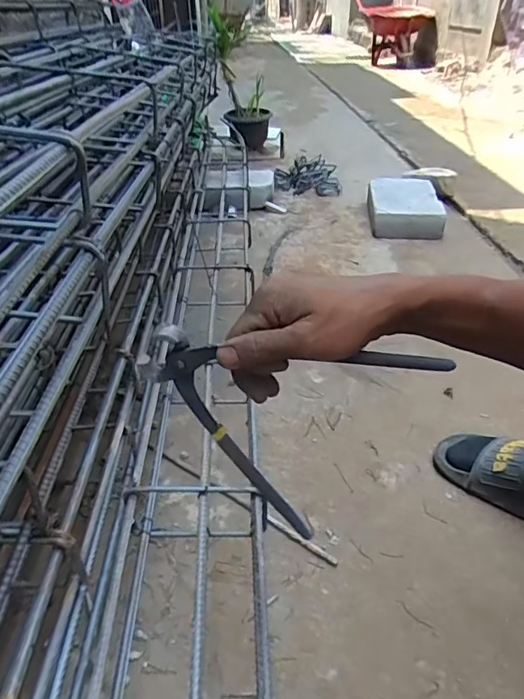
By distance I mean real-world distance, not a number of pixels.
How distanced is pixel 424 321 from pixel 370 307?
52mm

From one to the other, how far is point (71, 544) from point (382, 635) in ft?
1.115

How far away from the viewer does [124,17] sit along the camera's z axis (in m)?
1.382

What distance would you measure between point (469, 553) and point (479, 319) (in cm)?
38.2

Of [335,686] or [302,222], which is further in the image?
[302,222]

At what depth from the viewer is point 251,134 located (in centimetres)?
204.6

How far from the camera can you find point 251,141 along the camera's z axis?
2122 mm

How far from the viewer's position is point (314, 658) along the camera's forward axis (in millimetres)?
504

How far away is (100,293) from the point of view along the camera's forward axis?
387 mm

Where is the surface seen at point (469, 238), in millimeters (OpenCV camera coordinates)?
(564, -302, 1351)

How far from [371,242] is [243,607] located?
102.8cm

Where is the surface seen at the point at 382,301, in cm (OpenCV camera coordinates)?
(7.9, -3.1, 32.3)

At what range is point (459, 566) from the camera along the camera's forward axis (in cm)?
58.7

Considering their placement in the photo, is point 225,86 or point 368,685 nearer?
point 368,685

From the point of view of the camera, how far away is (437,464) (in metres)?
0.696

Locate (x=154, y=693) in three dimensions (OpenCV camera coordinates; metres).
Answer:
(-0.104, 0.333, 0.481)

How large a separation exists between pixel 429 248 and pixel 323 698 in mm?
1082

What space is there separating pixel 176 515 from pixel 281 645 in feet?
0.675

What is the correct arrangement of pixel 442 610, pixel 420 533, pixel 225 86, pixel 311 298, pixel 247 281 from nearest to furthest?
1. pixel 311 298
2. pixel 442 610
3. pixel 420 533
4. pixel 247 281
5. pixel 225 86

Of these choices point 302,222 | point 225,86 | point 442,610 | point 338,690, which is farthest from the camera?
point 225,86

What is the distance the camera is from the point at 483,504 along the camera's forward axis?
65.1 cm

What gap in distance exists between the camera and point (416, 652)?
1.666 ft

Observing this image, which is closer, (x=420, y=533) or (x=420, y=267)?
(x=420, y=533)
